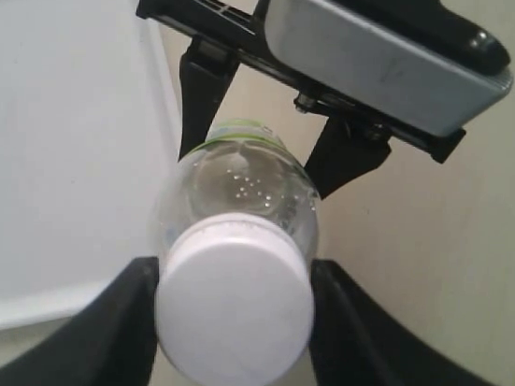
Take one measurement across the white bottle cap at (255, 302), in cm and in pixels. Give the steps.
Physical span ≈ 3.2 cm
Edge pixels: (156, 302), (313, 302)
Apparent span = 313 − 156 = 157 px
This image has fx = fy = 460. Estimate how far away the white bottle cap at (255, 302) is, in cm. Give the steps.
Distance from the camera = focal length × physical span / apparent span = 460 × 3.2 / 157 = 9.4 cm
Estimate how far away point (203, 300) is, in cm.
9.4
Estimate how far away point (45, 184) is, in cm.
35.3
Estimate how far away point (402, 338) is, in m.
0.078
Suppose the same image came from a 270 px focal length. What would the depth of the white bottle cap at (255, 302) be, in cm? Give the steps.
Distance from the camera = focal length × physical span / apparent span = 270 × 3.2 / 157 = 5.5 cm
